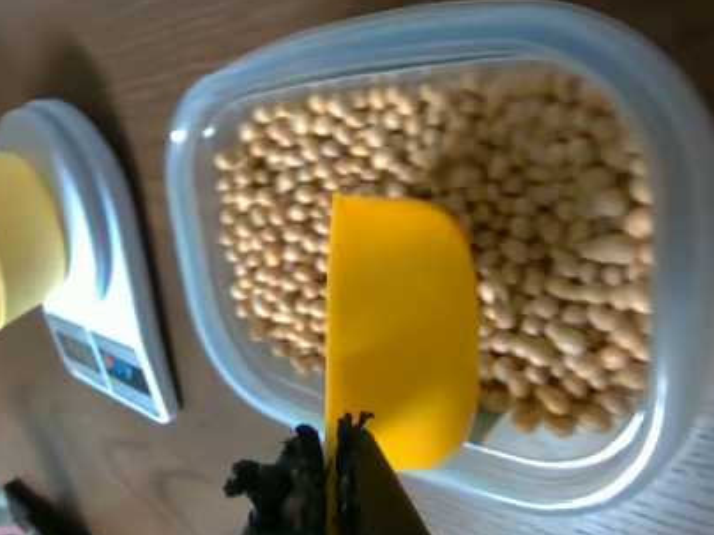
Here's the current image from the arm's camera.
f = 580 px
distance camera the bright yellow scoop located at [402, 322]
I need it in inches. Round it. Answer in JSON. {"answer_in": 5}
How far does pixel [9, 170] lie from the point of view of this shot? I need it in inches. Round it. Answer in JSON. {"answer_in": 13}
What's the distance from my viewpoint to pixel [22, 516]? I need it in inches. Round it. Answer in JSON. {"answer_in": 28}
Work out which of pixel [575, 25] and pixel [601, 221] is closer to the camera. Answer in JSON. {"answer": "pixel [575, 25]"}
